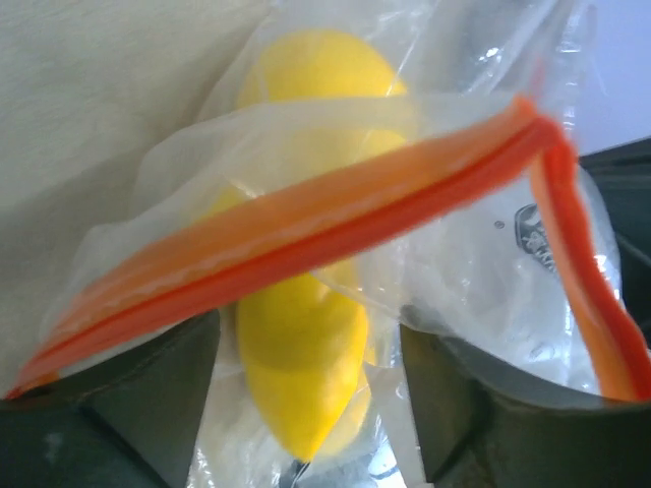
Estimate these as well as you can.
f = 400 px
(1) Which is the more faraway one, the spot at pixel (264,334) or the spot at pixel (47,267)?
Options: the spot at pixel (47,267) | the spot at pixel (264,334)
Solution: the spot at pixel (264,334)
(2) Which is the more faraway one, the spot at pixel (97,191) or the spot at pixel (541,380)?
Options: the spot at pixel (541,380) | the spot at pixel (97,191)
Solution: the spot at pixel (97,191)
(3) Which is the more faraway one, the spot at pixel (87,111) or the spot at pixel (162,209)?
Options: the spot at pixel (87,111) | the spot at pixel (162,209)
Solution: the spot at pixel (162,209)
